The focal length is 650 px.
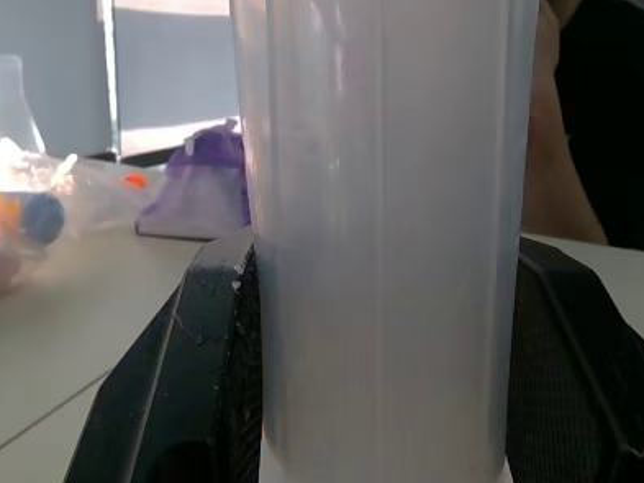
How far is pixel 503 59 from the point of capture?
71 mm

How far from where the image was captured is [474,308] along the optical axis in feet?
0.26

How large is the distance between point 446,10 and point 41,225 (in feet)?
1.39

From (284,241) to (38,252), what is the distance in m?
0.40

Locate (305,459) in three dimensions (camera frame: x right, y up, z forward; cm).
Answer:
(-0.2, -2.9, 8.8)

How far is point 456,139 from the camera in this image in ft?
0.23

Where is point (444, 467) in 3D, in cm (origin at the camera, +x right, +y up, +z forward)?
(1.6, -2.9, 8.5)

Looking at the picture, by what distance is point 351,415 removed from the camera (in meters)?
0.08

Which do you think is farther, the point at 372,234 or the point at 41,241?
the point at 41,241

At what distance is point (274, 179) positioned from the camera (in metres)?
0.08

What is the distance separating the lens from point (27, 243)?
428mm

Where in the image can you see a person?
(592, 130)

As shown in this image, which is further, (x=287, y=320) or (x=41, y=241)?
(x=41, y=241)

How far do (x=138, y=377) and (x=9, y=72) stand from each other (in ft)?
2.06

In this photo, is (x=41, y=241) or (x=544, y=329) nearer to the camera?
(x=544, y=329)

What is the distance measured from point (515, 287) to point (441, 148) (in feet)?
0.08

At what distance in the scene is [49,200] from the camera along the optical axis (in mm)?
444

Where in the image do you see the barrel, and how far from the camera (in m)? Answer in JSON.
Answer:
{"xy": [385, 210], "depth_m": 0.072}

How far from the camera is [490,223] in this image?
75mm
